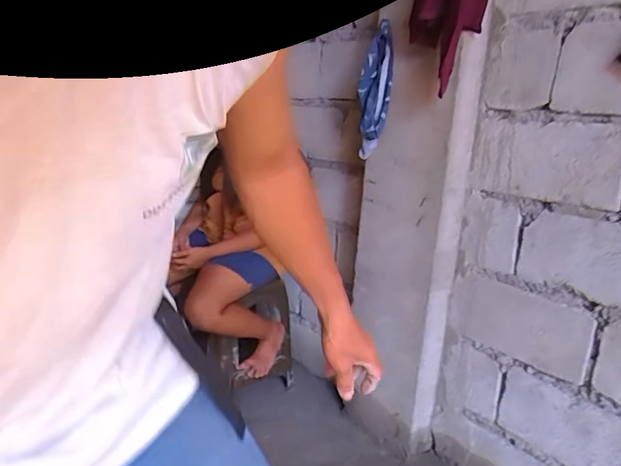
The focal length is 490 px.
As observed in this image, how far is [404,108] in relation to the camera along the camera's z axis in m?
1.364

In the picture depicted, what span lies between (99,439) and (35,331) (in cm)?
23.5

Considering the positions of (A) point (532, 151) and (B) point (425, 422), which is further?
(B) point (425, 422)

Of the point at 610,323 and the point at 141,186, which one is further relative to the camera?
the point at 610,323

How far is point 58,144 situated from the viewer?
216mm

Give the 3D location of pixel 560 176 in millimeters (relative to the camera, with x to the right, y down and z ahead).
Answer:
(612, -139, 1185)

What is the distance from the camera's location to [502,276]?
1340 mm

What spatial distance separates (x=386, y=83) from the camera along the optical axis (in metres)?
1.400

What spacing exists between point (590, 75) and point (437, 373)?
92.3 cm

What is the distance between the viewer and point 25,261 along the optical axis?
0.232 metres

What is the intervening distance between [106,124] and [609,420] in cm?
136.0

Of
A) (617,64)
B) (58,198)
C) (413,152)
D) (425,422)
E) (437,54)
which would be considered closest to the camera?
(58,198)

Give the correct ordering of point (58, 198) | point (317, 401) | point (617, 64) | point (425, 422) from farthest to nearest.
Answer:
1. point (317, 401)
2. point (425, 422)
3. point (617, 64)
4. point (58, 198)

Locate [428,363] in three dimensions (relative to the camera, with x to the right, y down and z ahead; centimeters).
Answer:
(37.1, 41.1, 152.5)

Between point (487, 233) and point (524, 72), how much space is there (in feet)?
1.422

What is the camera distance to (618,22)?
1055mm

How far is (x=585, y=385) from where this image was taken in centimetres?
120.9

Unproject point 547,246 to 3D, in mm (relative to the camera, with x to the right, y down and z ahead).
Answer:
(603, 35, 1234)

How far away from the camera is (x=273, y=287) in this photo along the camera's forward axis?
184.3 centimetres

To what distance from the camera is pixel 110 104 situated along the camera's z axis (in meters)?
0.223

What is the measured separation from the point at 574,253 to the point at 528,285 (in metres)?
0.154

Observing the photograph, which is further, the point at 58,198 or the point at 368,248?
the point at 368,248

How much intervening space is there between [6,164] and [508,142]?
4.217 feet
